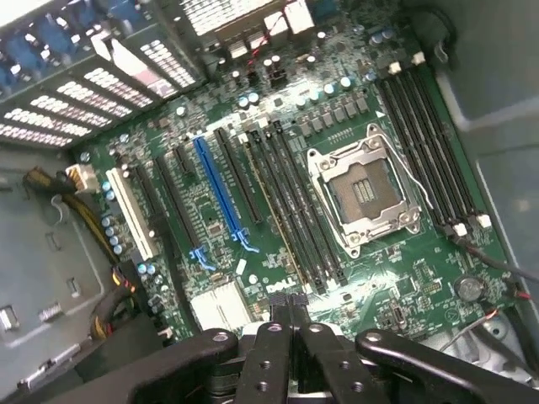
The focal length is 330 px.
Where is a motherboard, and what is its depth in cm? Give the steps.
Position in the image: (312, 174)
Edges: (138, 271), (461, 146)
Apparent size = √((461 - 138)² + (271 - 146)²) = 346 px
Physical size ≈ 30.7 cm
Distance = focal length × physical size / apparent size = 330 × 30.7 / 346 = 29.3 cm
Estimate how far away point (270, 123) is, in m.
0.291
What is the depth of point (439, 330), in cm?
29.3
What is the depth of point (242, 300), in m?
0.293
